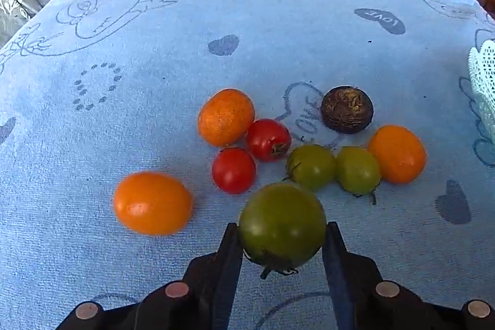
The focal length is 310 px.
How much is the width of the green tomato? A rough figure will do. 3 centimeters
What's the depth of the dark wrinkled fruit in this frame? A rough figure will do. 22 centimeters
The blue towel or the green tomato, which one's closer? the green tomato
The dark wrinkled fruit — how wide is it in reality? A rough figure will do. 4 centimeters
